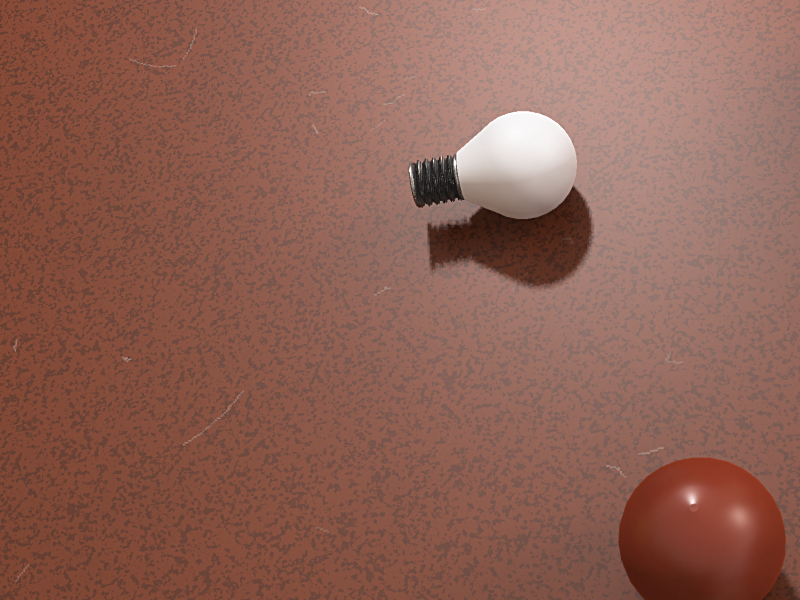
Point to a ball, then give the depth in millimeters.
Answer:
[702,533], 401 millimeters

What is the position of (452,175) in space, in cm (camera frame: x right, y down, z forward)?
(1.5, -3.5, 49.0)

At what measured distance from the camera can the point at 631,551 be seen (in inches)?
16.21

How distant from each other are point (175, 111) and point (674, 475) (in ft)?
0.725

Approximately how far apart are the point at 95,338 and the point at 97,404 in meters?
0.022

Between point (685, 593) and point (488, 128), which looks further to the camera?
point (488, 128)

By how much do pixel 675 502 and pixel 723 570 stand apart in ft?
0.062

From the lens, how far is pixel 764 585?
0.407 meters

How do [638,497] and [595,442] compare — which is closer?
[638,497]

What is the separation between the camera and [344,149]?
1.737ft

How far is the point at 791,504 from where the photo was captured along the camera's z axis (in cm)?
44.0

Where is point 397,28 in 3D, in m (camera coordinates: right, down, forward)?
(-0.001, -0.086, 0.548)

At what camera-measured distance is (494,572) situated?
1.476ft

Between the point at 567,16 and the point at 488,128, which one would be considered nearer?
the point at 488,128

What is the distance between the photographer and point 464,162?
1.599 feet

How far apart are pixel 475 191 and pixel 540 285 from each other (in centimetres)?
3.2

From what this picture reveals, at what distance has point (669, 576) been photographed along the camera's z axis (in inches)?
15.91

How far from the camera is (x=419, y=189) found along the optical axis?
49.4 centimetres
